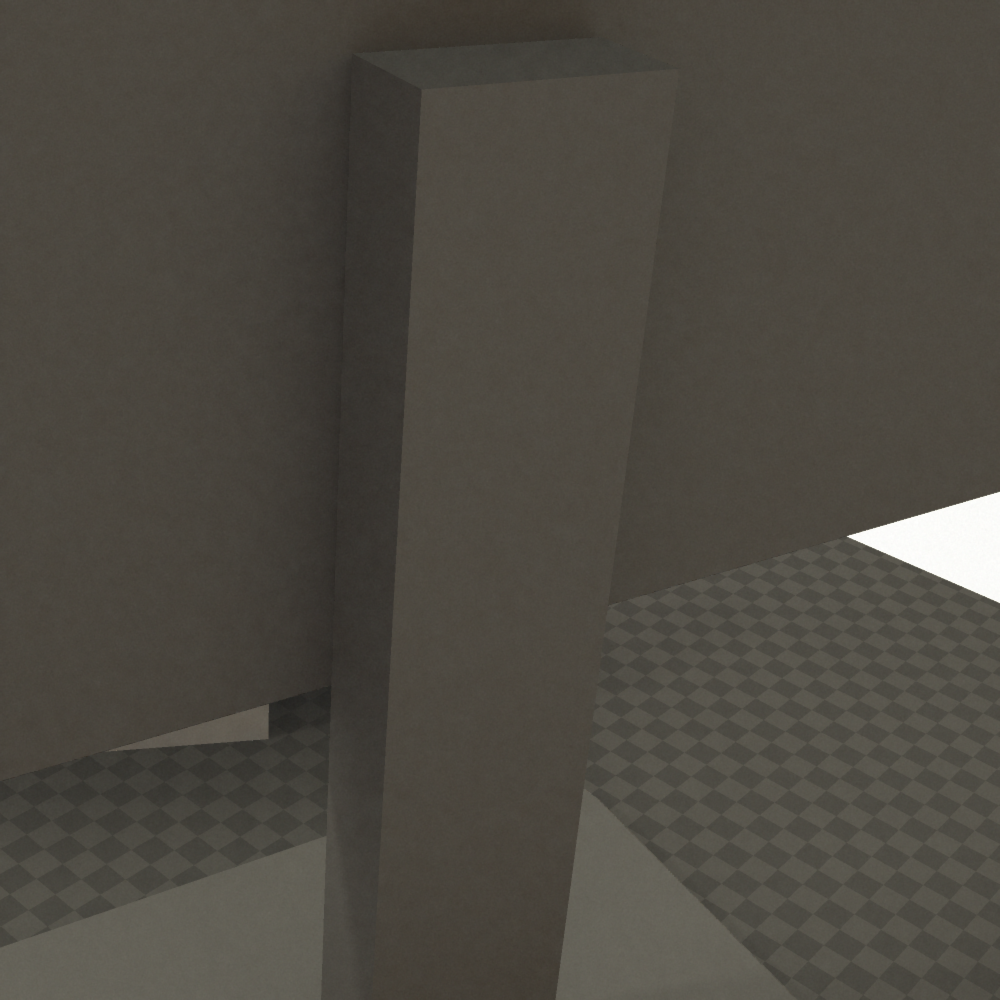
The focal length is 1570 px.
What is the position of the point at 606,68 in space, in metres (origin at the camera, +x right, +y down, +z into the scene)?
(0.019, -0.079, 0.286)

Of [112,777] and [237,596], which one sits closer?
[237,596]

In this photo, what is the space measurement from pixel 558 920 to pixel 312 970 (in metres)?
0.094

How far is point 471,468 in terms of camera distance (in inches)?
12.11

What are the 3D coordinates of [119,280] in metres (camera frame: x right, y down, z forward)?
(-0.067, -0.039, 0.278)

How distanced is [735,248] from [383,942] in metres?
0.177

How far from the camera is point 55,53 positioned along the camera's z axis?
25.4 cm

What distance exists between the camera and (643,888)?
0.489m

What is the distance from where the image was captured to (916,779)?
564mm

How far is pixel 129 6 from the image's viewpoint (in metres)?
0.257

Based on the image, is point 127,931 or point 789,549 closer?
point 789,549

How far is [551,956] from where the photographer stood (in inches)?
15.62

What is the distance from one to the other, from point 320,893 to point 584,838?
0.088 metres

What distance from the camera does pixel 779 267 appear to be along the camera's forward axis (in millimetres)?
367

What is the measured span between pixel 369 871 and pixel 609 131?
0.560 ft

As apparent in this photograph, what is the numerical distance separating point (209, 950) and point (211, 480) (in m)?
0.198

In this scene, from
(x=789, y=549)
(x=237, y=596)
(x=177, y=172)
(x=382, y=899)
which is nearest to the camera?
(x=177, y=172)

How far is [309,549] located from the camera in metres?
0.329

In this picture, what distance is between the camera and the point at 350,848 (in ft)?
1.175

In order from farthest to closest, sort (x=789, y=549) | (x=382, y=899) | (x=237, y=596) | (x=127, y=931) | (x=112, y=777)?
(x=112, y=777) > (x=127, y=931) > (x=789, y=549) > (x=382, y=899) > (x=237, y=596)

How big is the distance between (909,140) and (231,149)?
0.173m

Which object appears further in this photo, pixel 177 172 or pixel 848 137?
pixel 848 137

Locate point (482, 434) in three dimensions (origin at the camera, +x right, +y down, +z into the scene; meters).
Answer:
(-0.003, -0.013, 0.305)
